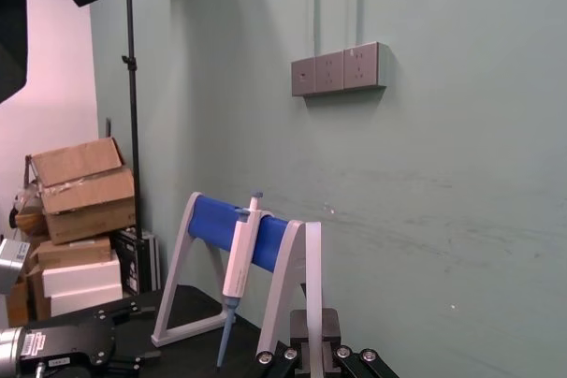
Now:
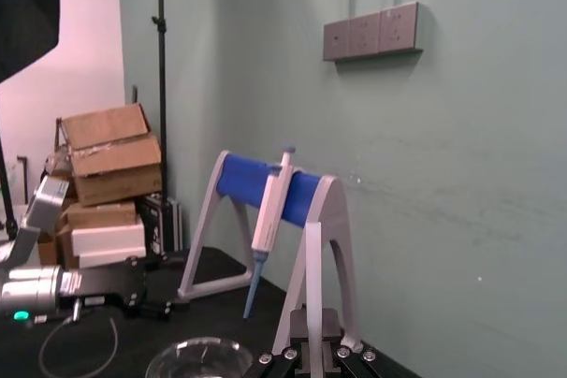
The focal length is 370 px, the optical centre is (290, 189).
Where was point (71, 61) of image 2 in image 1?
[42, 96]
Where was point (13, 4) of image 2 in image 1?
out of view
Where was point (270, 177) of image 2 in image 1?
[239, 222]
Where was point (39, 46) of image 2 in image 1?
[6, 87]
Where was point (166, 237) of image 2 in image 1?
[141, 273]
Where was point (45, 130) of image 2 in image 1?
[13, 165]
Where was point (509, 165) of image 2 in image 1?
[472, 195]
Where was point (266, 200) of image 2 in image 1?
[235, 246]
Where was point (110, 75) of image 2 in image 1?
[83, 108]
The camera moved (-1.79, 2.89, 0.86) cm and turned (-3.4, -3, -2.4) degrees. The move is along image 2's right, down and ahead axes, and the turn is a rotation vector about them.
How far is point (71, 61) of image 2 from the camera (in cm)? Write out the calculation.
In image 1: (42, 96)
Lens distortion: small
Corrected for the turn = (42, 96) rotated by (3.4, 3, 2.4) degrees = (70, 66)
Disparity in y = 66 − 61 = 5 px, too small to triangulate
Estimated depth ≈ 229.9 cm
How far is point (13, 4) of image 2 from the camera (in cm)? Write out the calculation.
In image 1: out of view, so can't triangulate
Estimated depth ≈ 105.4 cm
